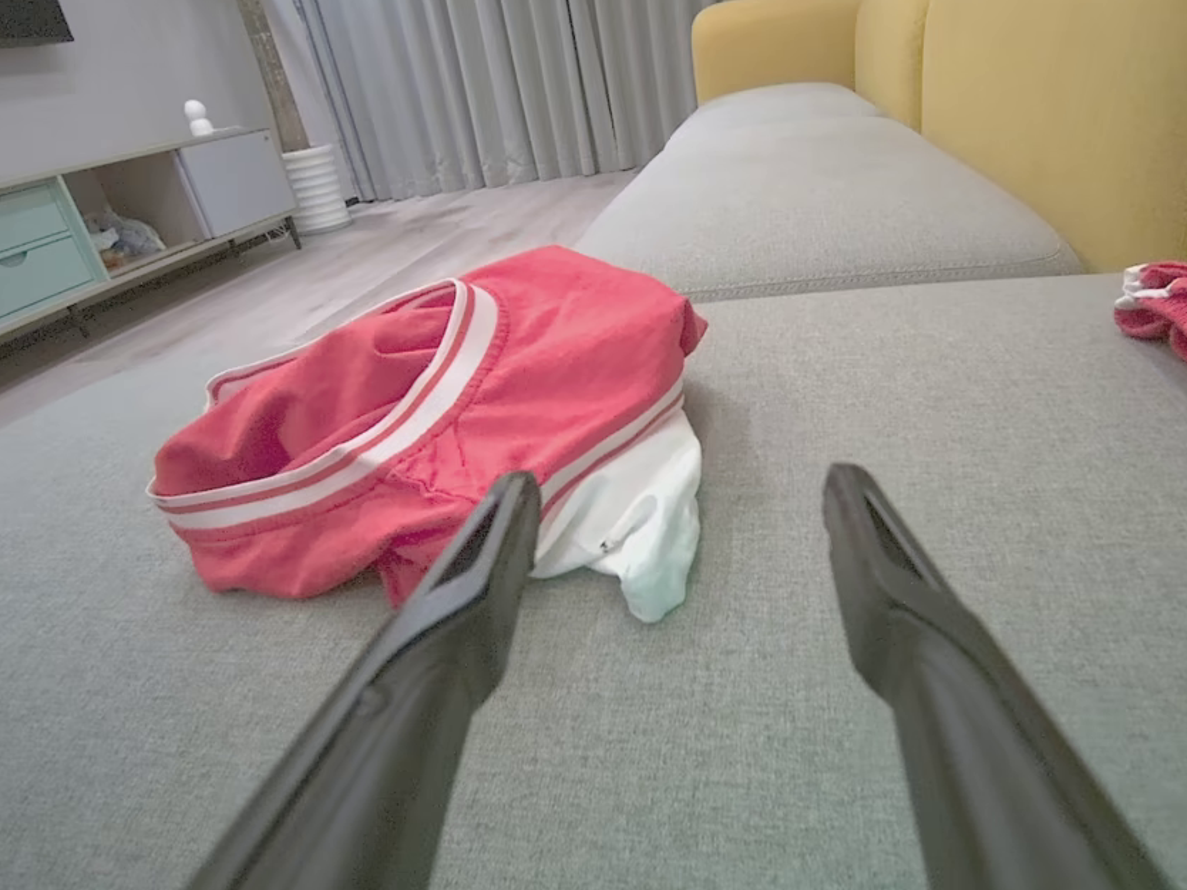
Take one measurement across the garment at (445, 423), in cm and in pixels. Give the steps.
Physical size ≈ 19.7 cm
Edges: (205, 408), (693, 439)
Apparent size = √((693 − 205)² + (439 − 408)²) = 489 px
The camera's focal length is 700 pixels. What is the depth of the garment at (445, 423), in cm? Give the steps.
Distance from the camera = focal length × physical size / apparent size = 700 × 19.7 / 489 = 28.2 cm
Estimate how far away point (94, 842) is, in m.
0.201
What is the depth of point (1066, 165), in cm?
73.9
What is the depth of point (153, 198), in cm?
247.8
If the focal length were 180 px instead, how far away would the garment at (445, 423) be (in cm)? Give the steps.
Distance from the camera = focal length × physical size / apparent size = 180 × 19.7 / 489 = 7.3 cm
